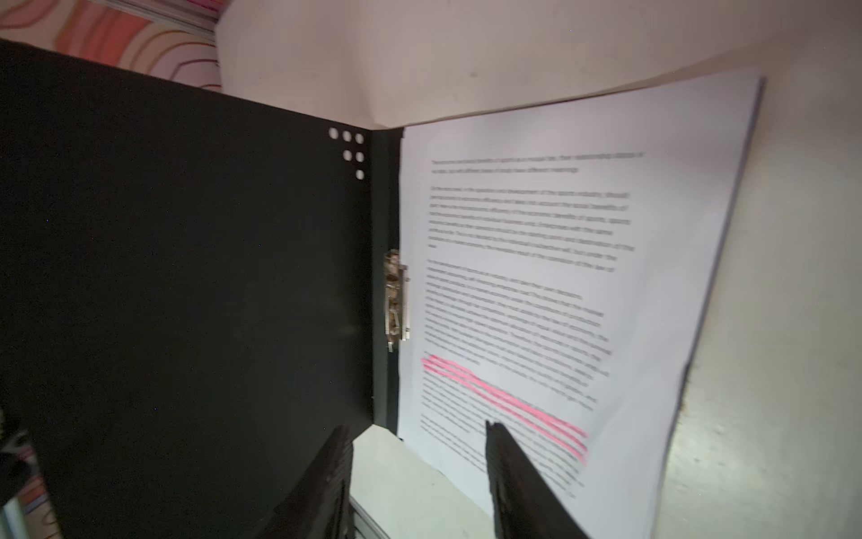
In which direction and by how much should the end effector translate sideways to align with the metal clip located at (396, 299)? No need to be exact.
Left 0.02 m
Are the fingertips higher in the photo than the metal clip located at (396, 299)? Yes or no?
No
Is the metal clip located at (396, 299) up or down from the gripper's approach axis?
Down
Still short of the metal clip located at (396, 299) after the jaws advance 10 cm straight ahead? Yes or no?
Yes
